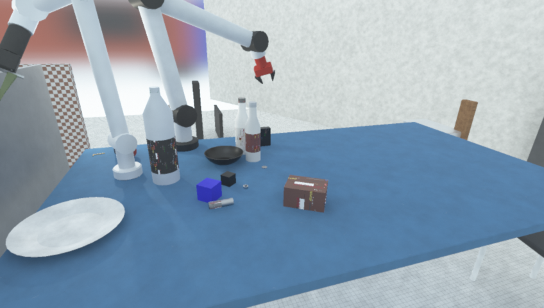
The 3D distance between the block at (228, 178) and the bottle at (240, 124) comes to 299 millimetres.
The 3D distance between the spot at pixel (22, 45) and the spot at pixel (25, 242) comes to 504 millimetres.
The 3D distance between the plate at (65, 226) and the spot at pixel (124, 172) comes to 261 millimetres.
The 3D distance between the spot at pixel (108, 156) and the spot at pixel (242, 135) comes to 544 millimetres.
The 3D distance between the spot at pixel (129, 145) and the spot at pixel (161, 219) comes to 321 millimetres.
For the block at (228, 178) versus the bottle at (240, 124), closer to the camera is the block.
